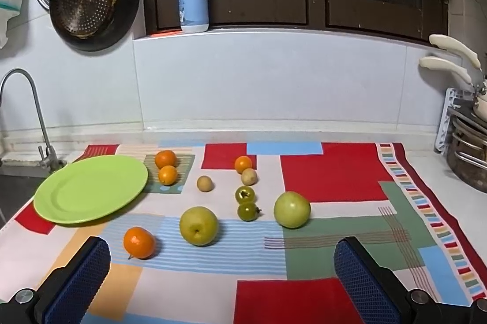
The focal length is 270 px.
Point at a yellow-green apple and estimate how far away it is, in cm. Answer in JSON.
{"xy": [199, 225], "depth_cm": 31.7}
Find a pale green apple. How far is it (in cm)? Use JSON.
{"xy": [291, 209], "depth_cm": 33.6}
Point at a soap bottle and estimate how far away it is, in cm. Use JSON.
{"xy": [193, 0], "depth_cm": 47.4}
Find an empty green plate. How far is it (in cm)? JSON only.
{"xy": [91, 189], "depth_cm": 45.1}
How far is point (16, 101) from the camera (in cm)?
60.0
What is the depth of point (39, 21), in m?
0.495
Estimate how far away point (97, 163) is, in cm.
52.0
